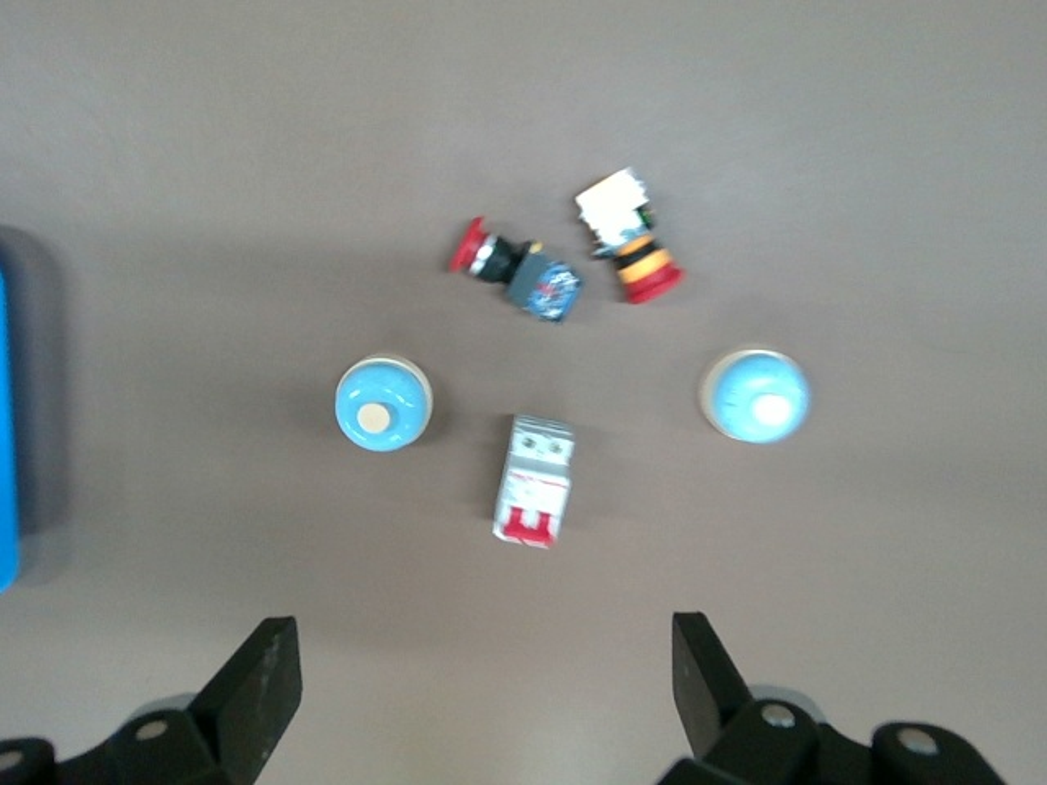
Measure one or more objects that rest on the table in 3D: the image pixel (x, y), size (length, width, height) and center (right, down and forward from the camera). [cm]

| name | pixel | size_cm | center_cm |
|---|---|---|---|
| blue plastic object | [383, 403] | [5.7, 5.4, 4.3] | [-8.8, 0.5, 41.3] |
| blue plastic object | [751, 396] | [6.2, 5.4, 3.9] | [15.0, 0.0, 41.3] |

